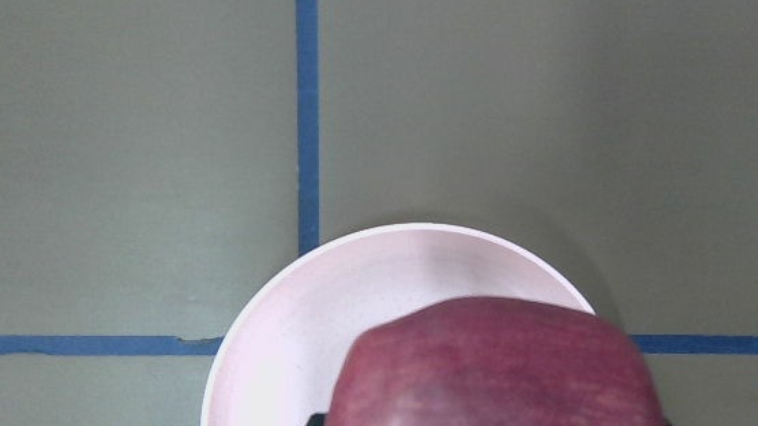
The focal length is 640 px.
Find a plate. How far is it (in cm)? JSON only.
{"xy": [278, 361], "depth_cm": 30.4}
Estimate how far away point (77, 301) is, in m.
0.30
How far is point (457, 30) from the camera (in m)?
0.30
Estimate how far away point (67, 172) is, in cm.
29.6
